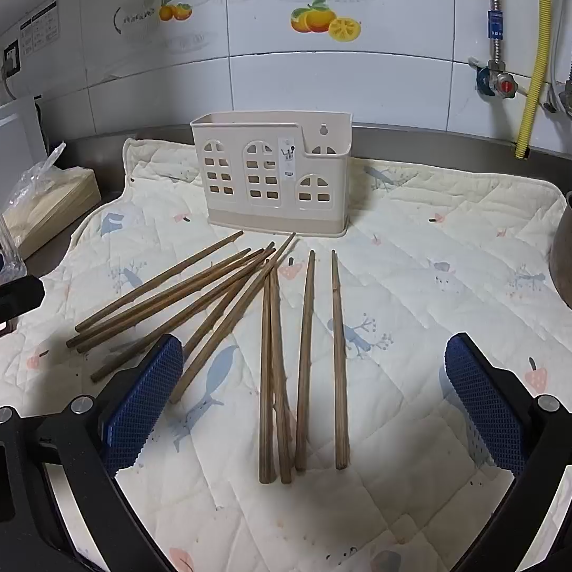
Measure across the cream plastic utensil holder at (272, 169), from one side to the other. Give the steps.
Actual size ≈ 15.5 cm
Opposite edges: (266, 231), (272, 111)
Apparent size = √((272 − 266)² + (231 − 111)²) = 120 px
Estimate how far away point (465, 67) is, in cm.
37.1
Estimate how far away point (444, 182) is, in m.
0.437
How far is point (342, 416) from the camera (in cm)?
20.7
